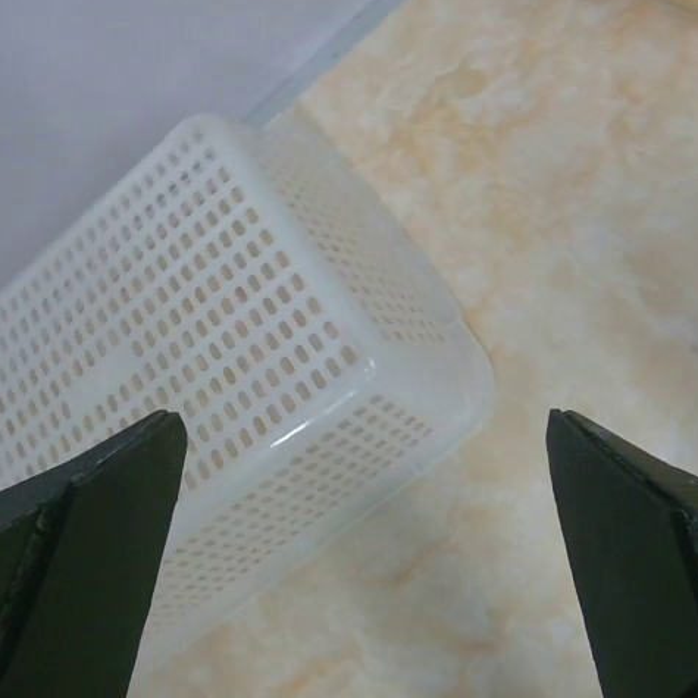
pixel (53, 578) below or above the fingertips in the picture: Below.
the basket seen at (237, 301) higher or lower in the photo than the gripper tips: Higher.
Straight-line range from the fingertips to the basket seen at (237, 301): 19.7 cm.
